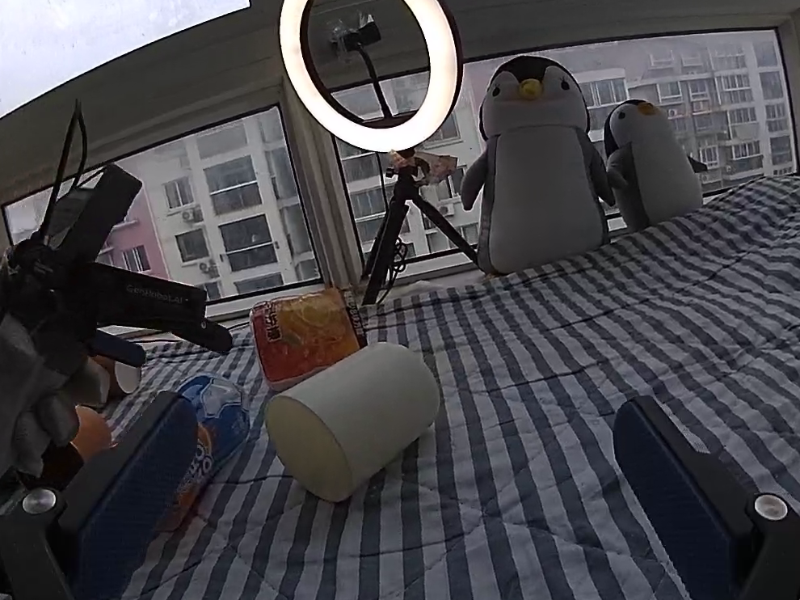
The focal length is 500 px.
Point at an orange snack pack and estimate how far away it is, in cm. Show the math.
Position in the image: (304, 335)
Edge pixels: (257, 351), (359, 319)
Apparent span = √((359 - 257)² + (351 - 319)²) = 107 px
True span ≈ 9.3 cm
Depth = focal length × true span / apparent span = 500 × 9.3 / 107 = 43.5 cm
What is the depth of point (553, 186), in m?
0.613
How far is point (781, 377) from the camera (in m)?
0.248
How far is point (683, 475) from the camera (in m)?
0.072
